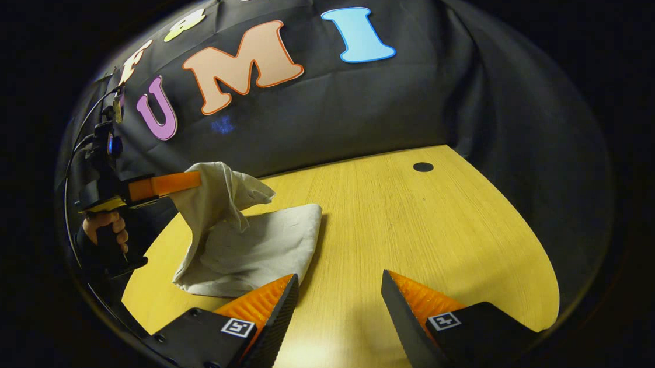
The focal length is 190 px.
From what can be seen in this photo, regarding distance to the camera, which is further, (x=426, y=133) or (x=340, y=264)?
(x=426, y=133)

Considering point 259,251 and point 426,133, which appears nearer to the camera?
point 259,251

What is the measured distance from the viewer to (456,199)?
32.6cm

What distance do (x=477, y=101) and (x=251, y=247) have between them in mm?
837

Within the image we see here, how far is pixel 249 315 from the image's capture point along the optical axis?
7.6 centimetres

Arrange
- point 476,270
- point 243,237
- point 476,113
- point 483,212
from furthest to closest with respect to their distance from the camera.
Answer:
point 476,113
point 243,237
point 483,212
point 476,270

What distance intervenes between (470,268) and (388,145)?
1.679ft

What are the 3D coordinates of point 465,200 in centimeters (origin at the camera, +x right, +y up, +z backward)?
(28.7, -3.2, -31.2)

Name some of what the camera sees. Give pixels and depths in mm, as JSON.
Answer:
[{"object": "table", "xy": [427, 235], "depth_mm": 271}, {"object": "trousers", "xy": [251, 241], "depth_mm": 334}]

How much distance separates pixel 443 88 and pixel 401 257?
613mm

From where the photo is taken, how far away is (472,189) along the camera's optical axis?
333mm

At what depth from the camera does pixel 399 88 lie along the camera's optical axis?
487mm

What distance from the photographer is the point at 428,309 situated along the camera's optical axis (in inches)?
2.90

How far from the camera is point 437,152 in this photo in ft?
1.771

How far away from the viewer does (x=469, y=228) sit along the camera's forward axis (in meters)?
0.249

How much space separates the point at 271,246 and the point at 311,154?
1.361 feet

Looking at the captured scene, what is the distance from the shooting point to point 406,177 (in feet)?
1.500

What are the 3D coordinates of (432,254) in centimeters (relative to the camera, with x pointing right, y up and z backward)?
(16.0, -11.9, -23.4)
